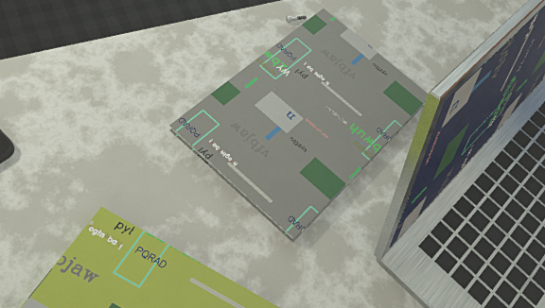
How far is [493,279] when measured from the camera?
18.70 inches

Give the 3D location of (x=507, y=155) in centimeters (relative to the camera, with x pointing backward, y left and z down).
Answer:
(-54.2, -23.8, 0.1)

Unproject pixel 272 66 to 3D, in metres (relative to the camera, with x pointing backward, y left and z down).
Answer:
(-0.548, 0.000, -0.086)

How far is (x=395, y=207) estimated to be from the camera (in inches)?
15.89

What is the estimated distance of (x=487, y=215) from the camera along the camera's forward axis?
50.6 cm

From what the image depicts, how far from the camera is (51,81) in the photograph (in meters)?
0.511

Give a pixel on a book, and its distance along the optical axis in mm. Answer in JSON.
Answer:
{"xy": [301, 121], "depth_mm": 524}

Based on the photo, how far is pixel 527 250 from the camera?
1.621 feet

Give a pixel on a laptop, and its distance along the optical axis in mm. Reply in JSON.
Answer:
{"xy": [537, 205], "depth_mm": 519}

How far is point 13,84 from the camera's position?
1.654 feet

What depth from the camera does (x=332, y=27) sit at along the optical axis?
586 mm

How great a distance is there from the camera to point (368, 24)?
0.611 metres

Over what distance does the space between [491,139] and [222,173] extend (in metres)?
0.276
